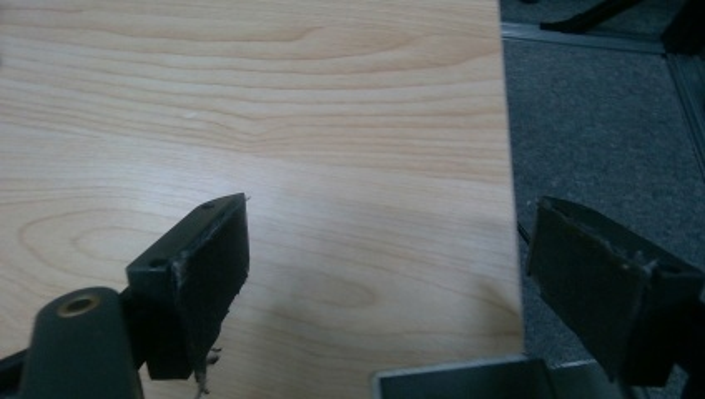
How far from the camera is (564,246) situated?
81mm

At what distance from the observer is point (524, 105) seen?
97.9 centimetres

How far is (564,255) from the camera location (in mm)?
81

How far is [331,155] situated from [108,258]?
3.39 inches

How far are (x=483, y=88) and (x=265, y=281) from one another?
124mm

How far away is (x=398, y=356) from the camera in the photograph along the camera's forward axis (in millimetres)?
105

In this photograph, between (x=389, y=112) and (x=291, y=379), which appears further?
(x=389, y=112)

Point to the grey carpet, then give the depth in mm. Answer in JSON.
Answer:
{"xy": [599, 125], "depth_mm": 936}

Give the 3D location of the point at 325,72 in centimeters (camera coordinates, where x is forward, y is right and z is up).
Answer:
(16.9, -1.3, 5.9)

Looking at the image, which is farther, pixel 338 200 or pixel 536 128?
pixel 536 128

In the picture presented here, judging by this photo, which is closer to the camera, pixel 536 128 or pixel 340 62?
pixel 340 62

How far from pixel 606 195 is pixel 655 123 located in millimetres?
296

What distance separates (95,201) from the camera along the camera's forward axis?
0.438 feet

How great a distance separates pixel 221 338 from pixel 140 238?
0.156 feet

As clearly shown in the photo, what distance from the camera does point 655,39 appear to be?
1109 millimetres

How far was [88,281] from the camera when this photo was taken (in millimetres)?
117

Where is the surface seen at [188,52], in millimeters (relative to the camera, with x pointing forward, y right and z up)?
(179, -81, 73)

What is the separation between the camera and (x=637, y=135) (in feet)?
3.007
